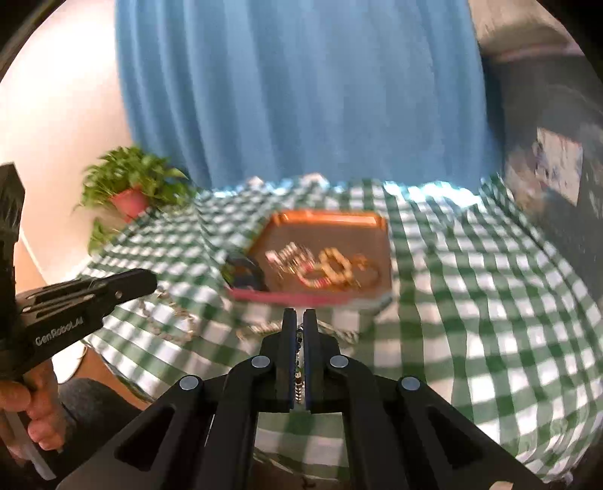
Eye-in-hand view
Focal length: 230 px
1. Could you estimate how far the spot at (134, 217) is from the camera? Measure in centimeters.
64.4
2. Report the point-to-point distance between the spot at (208, 365) and the spot at (424, 343). Measure in centimeters.
25.7
3. Could you estimate how far the spot at (424, 343) is from the camera? Measure in centimeters.
22.2
